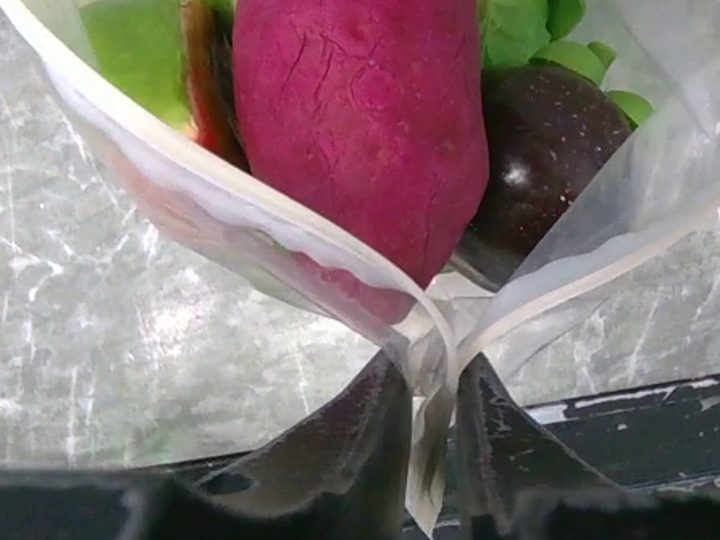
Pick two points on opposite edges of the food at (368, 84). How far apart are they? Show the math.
Real span ≈ 5.0 cm
Opposite edges: (236, 88), (478, 82)
Span in the image = √((478 - 236)² + (88 - 82)²) = 242 px
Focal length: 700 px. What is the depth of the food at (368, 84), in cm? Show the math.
Depth = focal length × real span / span in the image = 700 × 5.0 / 242 = 14.5 cm
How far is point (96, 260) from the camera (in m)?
0.334
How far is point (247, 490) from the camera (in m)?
0.073
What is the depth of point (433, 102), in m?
0.141
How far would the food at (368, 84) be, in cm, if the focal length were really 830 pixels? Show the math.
Depth = focal length × real span / span in the image = 830 × 5.0 / 242 = 17.1 cm
